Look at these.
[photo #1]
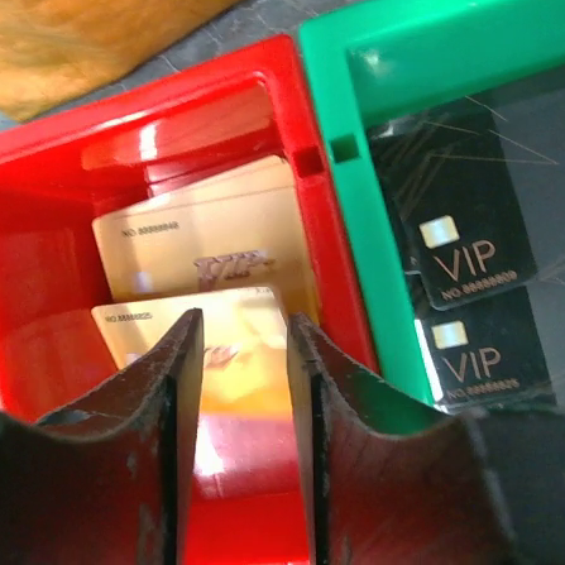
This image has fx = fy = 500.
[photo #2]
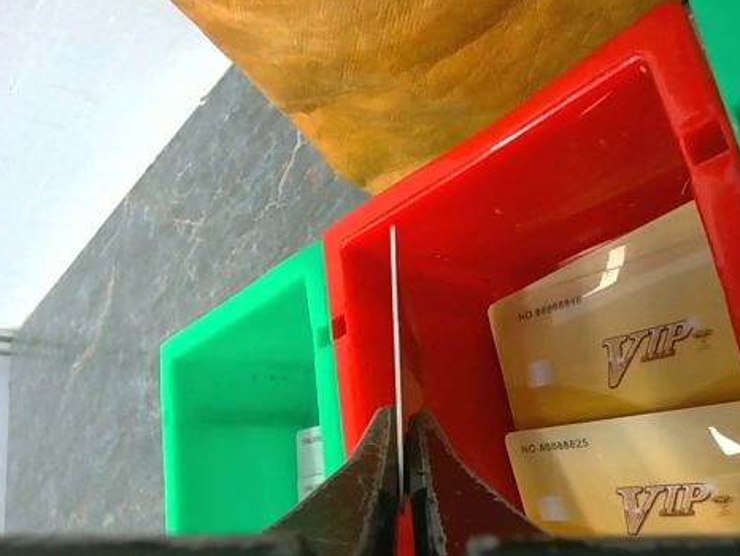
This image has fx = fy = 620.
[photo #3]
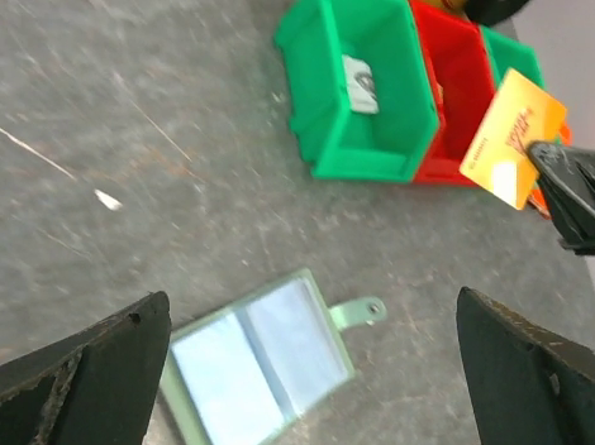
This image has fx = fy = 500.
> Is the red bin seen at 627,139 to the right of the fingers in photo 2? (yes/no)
yes
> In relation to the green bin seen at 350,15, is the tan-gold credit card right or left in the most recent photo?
right
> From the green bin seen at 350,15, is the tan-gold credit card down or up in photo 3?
down
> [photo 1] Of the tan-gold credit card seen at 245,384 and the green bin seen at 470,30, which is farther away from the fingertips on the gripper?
the green bin
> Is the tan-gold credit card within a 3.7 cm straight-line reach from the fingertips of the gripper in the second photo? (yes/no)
no
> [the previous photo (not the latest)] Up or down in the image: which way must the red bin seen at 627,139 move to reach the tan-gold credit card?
down
